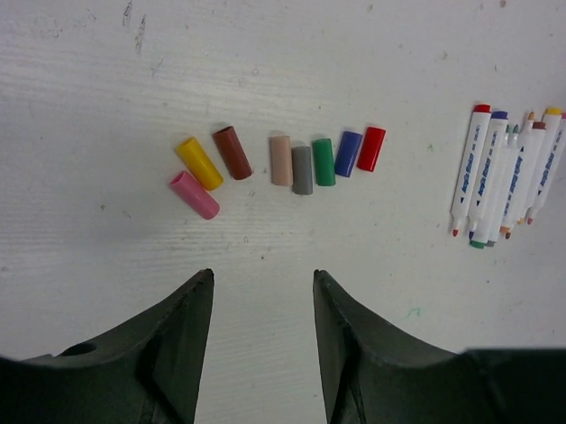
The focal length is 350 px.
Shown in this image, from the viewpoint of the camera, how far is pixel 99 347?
0.246 ft

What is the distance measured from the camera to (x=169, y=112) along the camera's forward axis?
0.631 feet

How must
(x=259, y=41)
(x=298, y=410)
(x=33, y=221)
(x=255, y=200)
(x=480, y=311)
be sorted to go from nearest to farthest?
(x=33, y=221) < (x=259, y=41) < (x=255, y=200) < (x=298, y=410) < (x=480, y=311)

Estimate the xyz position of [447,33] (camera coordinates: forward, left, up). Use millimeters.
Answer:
(256, -121, 131)

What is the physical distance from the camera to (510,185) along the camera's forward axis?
313 mm

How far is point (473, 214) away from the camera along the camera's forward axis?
12.13 inches

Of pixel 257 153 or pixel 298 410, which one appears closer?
pixel 257 153

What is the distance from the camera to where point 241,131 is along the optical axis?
21.1cm

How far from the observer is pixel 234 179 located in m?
0.212

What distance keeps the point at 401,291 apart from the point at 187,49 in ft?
0.809

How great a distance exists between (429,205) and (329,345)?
0.225m

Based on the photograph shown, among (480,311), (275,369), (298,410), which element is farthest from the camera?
(480,311)

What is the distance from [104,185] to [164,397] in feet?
0.451

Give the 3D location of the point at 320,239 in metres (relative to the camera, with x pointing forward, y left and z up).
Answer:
(0.253, -0.027, -0.020)

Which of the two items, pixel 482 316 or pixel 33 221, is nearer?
pixel 33 221

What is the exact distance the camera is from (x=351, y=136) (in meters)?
0.235

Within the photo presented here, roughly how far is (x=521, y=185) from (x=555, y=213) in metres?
0.093

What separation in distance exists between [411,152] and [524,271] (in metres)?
0.226

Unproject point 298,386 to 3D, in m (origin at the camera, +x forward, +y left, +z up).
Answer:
(0.280, -0.013, -0.141)

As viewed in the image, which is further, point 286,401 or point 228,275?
point 286,401

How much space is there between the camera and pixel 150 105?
188mm

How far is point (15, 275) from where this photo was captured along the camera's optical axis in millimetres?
181

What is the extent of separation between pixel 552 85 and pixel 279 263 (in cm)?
30.4
